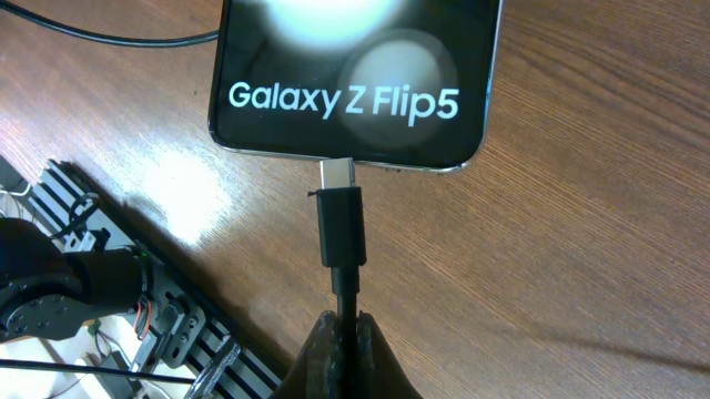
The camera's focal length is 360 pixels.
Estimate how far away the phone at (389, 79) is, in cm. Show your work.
Actual span: about 7.2 cm
Edge pixels: (216, 66), (491, 87)
Span in the image = sqrt((491 - 216)^2 + (87 - 66)^2) = 276 px
Distance from the camera = focal length * actual span / span in the image = 360 * 7.2 / 276 = 9.4 cm
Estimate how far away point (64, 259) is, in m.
0.276
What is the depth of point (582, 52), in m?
0.270
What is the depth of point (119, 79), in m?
0.434
